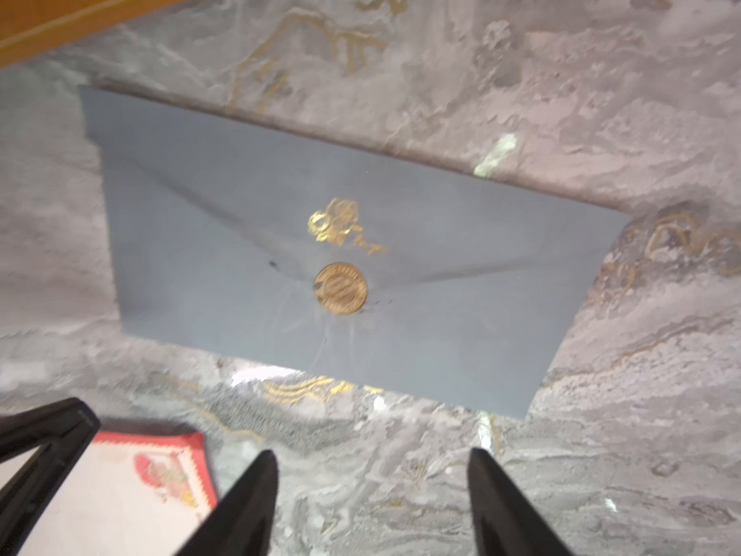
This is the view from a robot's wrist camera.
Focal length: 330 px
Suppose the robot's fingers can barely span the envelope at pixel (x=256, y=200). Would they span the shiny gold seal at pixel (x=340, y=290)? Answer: yes
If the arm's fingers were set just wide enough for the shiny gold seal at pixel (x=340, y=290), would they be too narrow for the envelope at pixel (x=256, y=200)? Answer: yes
